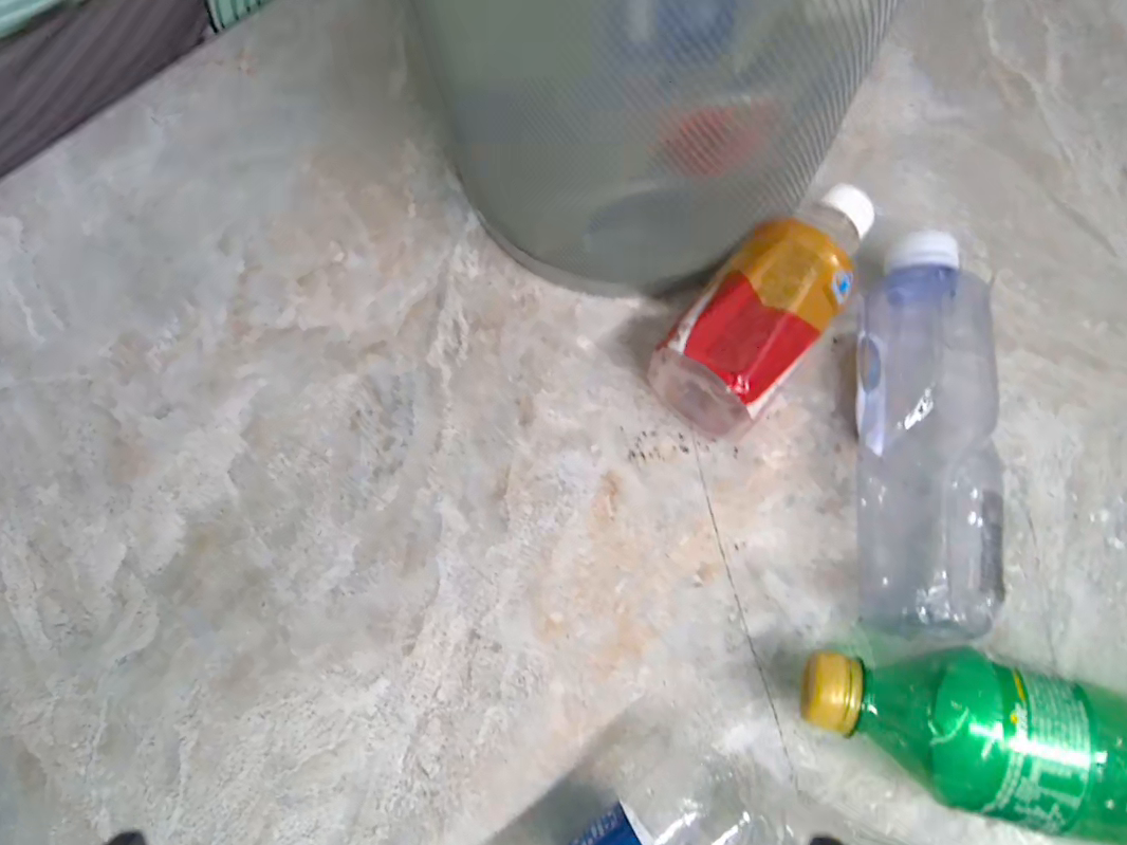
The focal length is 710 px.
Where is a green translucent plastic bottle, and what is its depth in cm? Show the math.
Location: (1070, 759)
Endpoints: (1031, 827), (1074, 682)
Size in pixels = √((1074 − 1031)² + (827 − 682)²) = 151 px
Physical size ≈ 5.6 cm
Distance = focal length × physical size / size in pixels = 710 × 5.6 / 151 = 26.3 cm
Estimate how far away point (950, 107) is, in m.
0.41
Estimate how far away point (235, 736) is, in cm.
36.4
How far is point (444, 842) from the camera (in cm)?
33.8
